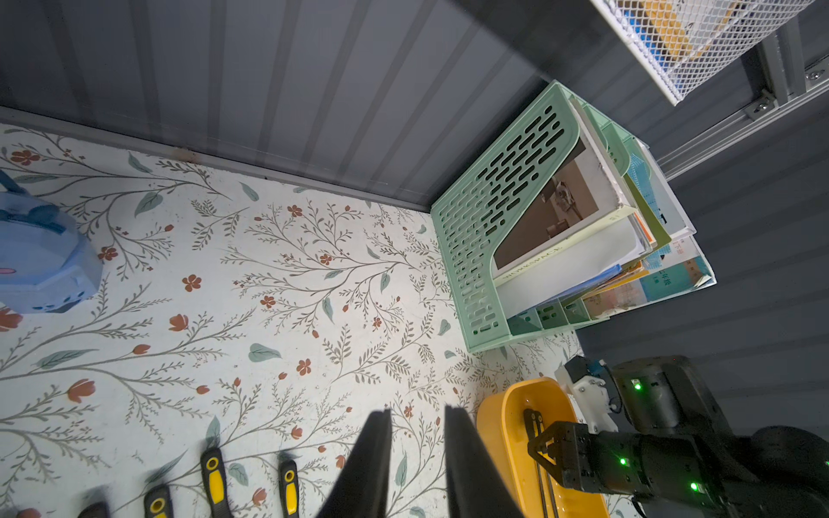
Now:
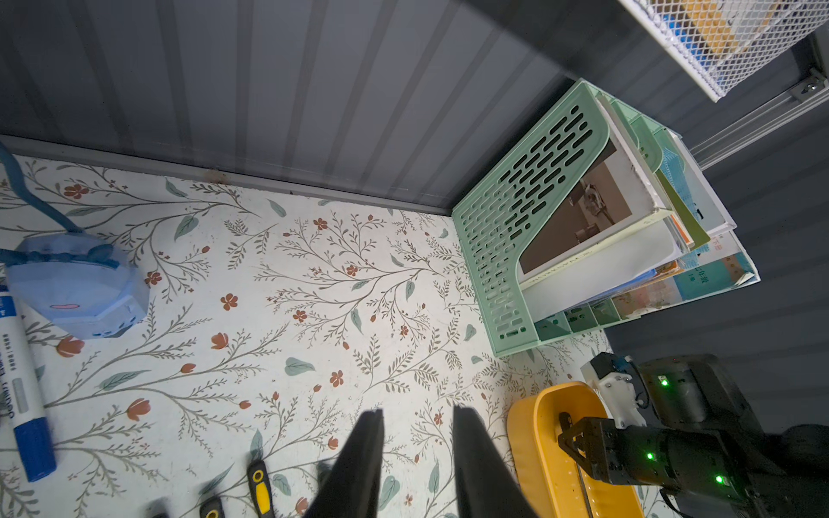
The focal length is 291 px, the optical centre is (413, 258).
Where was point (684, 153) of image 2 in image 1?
[650, 160]
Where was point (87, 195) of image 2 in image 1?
[37, 162]
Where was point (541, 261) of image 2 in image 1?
[514, 257]
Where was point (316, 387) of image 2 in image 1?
[282, 375]
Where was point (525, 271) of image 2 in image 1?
[498, 266]
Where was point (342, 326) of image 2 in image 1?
[312, 314]
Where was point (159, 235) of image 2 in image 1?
[117, 209]
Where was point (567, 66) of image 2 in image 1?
[542, 68]
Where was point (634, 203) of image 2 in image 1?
[600, 200]
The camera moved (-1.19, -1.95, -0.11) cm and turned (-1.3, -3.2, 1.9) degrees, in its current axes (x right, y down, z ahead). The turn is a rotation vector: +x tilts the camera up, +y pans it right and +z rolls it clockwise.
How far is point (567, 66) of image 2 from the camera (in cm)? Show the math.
In image 1: (542, 68)
Lens distortion: small, but non-square pixels can throw off triangulation
Depth ≈ 34.8 cm
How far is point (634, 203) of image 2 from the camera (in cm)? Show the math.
In image 1: (600, 200)
Lens distortion: small
Without the rotation = (600, 200) rotated by (1.3, 3.2, -1.9) degrees = (623, 184)
Shift in y = 184 - 203 = -19 px
Pixels from centre = 184 - 258 = -74 px
Depth = (focal length * move down - pixels from centre * move ahead) / shift = (291 * (-1.95) - (-74) * (-0.11)) / (-19) = (-567.45 - 8.14) / (-19) = -575.59 / (-19) = 30.3 cm
